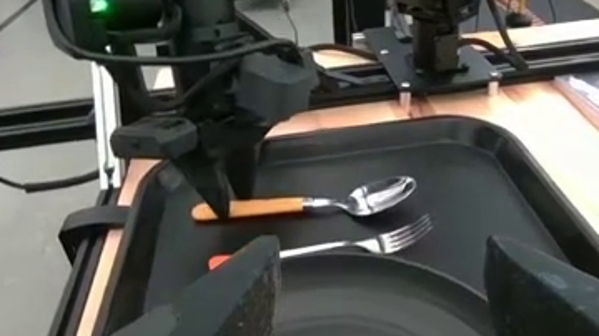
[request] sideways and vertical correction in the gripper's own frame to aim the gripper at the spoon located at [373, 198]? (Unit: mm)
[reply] To center the spoon located at [373, 198] on the tool axis, the gripper moves 20 millimetres to the right and 141 millimetres down.
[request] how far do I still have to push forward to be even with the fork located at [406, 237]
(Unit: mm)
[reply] 292 millimetres more.
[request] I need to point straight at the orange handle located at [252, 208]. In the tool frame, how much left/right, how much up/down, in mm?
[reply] The gripper should go 85 millimetres to the left and 144 millimetres down.
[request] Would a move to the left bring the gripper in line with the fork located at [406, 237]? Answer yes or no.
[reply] No.
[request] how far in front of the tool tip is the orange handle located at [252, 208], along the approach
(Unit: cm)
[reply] Close to 32.8 centimetres.
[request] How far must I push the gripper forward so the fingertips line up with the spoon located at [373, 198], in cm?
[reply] About 34.1 centimetres, forward only.
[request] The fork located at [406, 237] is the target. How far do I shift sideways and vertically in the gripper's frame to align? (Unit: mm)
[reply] Aligning the claw with the fork located at [406, 237] in the gripper's frame takes 44 millimetres to the right and 152 millimetres down.
